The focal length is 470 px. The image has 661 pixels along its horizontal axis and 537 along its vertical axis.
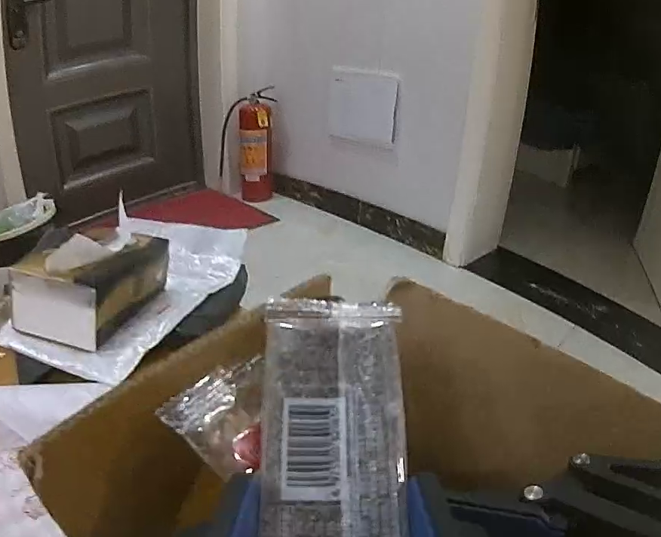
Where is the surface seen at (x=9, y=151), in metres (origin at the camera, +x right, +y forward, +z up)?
(-1.153, 1.363, 0.497)

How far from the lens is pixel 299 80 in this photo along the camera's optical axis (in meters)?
1.84

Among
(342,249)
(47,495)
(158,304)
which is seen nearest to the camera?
(47,495)

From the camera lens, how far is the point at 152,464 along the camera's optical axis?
13.7 cm

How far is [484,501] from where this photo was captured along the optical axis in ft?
0.44

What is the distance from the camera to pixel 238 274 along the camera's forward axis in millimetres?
537

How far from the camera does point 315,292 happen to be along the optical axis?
0.19 metres

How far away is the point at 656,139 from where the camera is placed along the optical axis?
2.17 meters

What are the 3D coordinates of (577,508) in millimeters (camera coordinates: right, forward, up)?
(83, 122, -75)

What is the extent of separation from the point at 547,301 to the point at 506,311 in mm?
191

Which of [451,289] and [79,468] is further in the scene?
[451,289]

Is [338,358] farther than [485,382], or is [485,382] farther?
[485,382]

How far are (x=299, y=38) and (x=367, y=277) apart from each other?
1.05 meters

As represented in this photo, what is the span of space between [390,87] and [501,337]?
5.063 feet

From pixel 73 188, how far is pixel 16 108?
47.7 centimetres

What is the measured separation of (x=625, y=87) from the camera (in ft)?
7.15

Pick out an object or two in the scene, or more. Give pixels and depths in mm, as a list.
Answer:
- open cardboard box (524, 399): 176 mm
- dark sesame bar (335, 535): 104 mm

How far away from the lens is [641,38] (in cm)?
198.1
